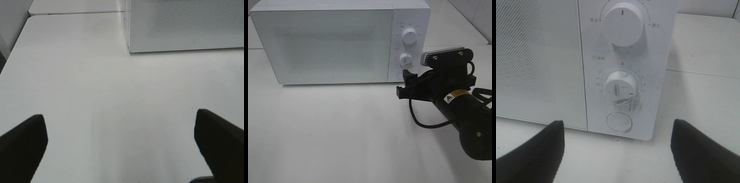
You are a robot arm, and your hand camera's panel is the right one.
1. Depth reading at the round button @ column 619, row 122?
[A] 0.38 m [B] 0.26 m
B
2. the round button @ column 619, row 122, width
[A] 0.07 m [B] 0.03 m
B
